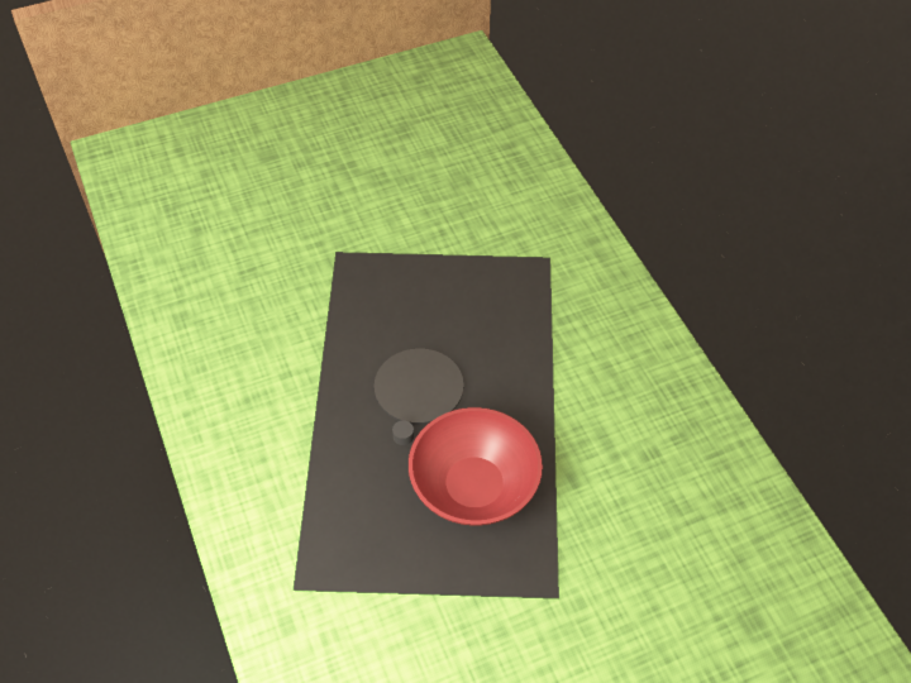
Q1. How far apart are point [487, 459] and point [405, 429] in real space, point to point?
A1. Roughly 9 cm.

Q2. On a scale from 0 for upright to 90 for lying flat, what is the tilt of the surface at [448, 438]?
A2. Roughly 45 degrees.

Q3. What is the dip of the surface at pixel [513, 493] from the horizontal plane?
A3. Roughly 40 degrees.

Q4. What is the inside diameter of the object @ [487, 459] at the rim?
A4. Roughly 12 cm.

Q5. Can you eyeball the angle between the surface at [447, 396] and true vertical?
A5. Roughly 90 degrees.

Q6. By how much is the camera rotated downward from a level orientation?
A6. Roughly 54 degrees.

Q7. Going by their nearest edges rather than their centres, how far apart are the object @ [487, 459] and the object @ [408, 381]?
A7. Roughly 3 cm.

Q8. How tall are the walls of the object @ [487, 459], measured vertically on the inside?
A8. Roughly 4 cm.

